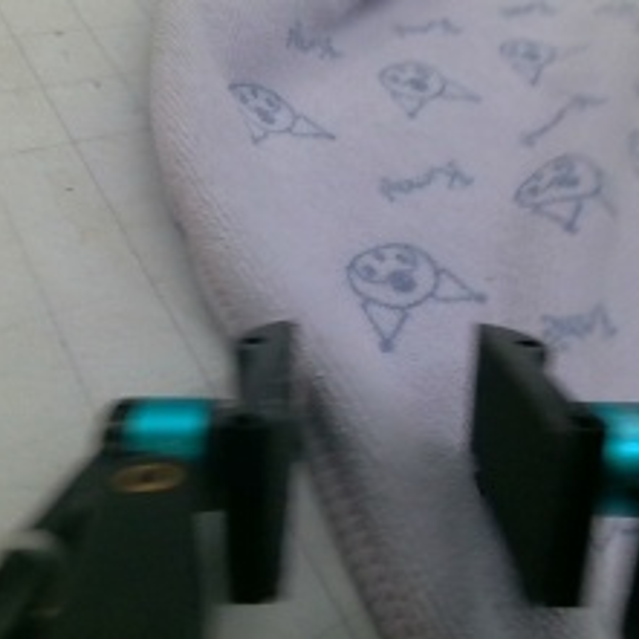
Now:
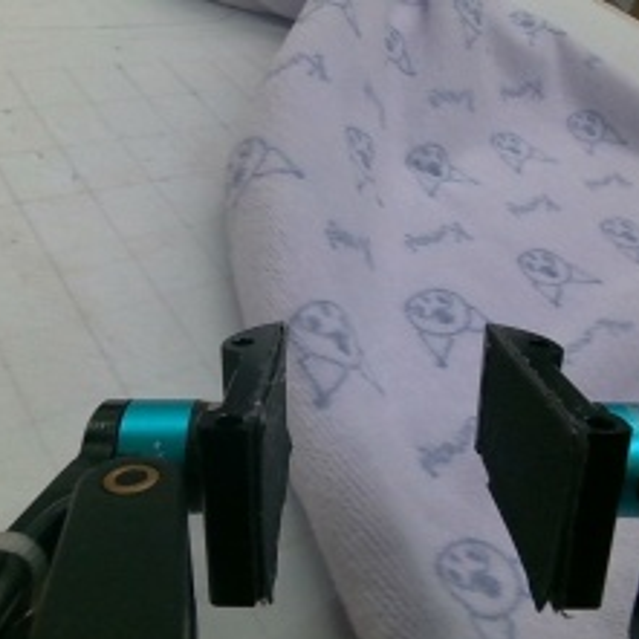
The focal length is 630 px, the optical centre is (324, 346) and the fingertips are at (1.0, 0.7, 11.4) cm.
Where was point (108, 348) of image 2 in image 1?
[182, 320]
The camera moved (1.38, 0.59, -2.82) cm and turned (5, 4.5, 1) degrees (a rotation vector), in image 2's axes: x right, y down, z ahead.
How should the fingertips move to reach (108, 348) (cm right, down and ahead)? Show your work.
Match in image 1: (182, 320)
Lens distortion: small
Without the rotation = (182, 320) rotated by (-5, -4.5, -1) degrees = (129, 378)
Shift in y = 378 - 348 = 30 px
Pixels from centre = 378 - 346 = 32 px
Depth = (focal length × move down - pixels from centre × move ahead) / shift = (630 × 0.59 - 32 × (-2.82)) / 30 = (371.7 - (-90.24)) / 30 = 461.94 / 30 = 15.4 cm
Right of the camera = (x - centre x) × depth / focal length = (108 - 324) × 15.4 / 630 = -5.3 cm
Down from the camera = (y - centre y) × depth / focal length = (348 - 346) × 15.4 / 630 = 0.0 cm
Offset = (right, down, depth) - fingertips = (-5.3, 0.0, 15.4) - (1.0, 0.7, 11.4) = (-6.3, -0.7, 4.0) cm
Between the fingers? no
